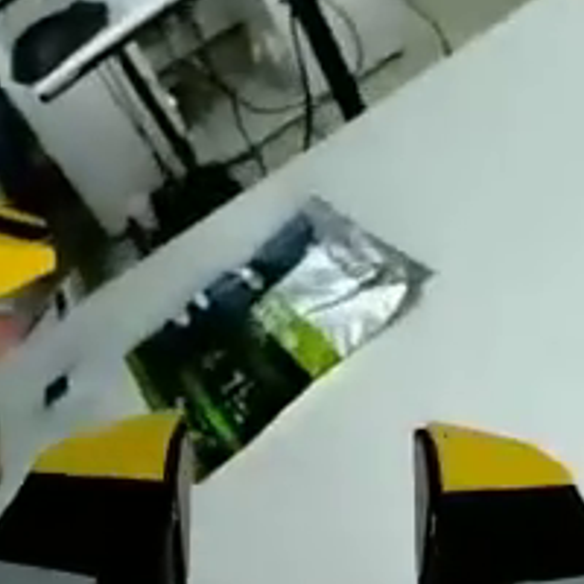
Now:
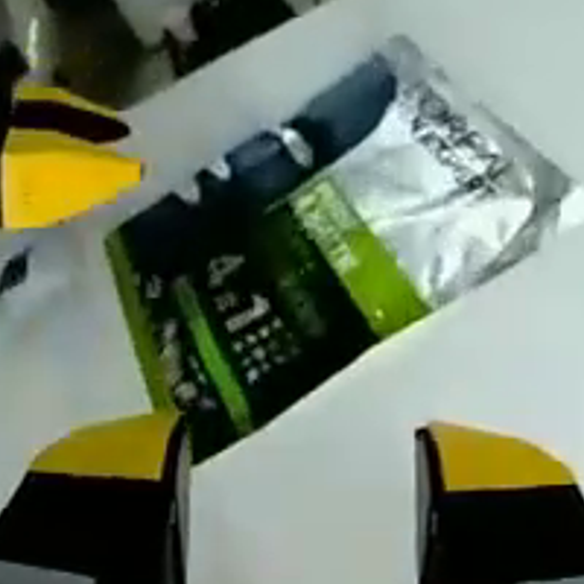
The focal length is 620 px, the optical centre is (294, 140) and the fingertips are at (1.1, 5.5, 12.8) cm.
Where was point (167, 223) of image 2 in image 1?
[169, 341]
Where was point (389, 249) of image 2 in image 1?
[318, 329]
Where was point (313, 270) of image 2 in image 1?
[272, 350]
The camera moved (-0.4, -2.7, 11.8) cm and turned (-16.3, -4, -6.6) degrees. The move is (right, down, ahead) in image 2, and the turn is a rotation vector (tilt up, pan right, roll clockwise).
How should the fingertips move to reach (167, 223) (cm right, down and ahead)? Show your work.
In image 1: (169, 341)
Lens distortion: too large to triangulate
Estimated depth ≈ 24.9 cm
Right of the camera = (x - centre x) · depth / focal length = (167 - 294) · 24.9 / 620 = -5.1 cm
Down from the camera = (y - centre y) · depth / focal length = (223 - 140) · 24.9 / 620 = 3.3 cm
From the fingertips = (right, down, depth) - fingertips = (-5.1, 3.3, 24.9) - (1.1, 5.5, 12.8) = (-6.2, -2.2, 12.1) cm
Between the fingers? no
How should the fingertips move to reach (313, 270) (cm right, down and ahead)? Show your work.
In image 1: (272, 350)
Lens distortion: too large to triangulate
Estimated depth ≈ 20.8 cm
Right of the camera = (x - centre x) · depth / focal length = (313 - 294) · 20.8 / 620 = 0.6 cm
Down from the camera = (y - centre y) · depth / focal length = (270 - 140) · 20.8 / 620 = 4.4 cm
From the fingertips = (right, down, depth) - fingertips = (0.6, 4.4, 20.8) - (1.1, 5.5, 12.8) = (-0.5, -1.1, 8.0) cm
Between the fingers? no
